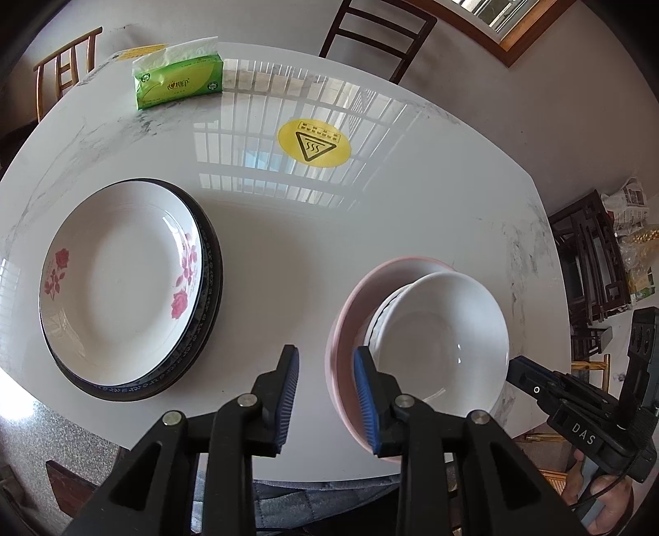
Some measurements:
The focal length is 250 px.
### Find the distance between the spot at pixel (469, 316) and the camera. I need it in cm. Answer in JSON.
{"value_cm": 17.1}

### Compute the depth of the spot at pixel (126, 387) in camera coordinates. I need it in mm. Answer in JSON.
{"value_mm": 135}

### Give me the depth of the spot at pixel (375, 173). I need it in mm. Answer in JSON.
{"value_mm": 308}

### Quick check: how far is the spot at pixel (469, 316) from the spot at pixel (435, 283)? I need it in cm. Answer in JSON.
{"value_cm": 4.8}

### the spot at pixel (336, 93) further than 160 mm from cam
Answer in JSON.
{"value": true}

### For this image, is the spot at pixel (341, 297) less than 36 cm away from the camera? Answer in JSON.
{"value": true}

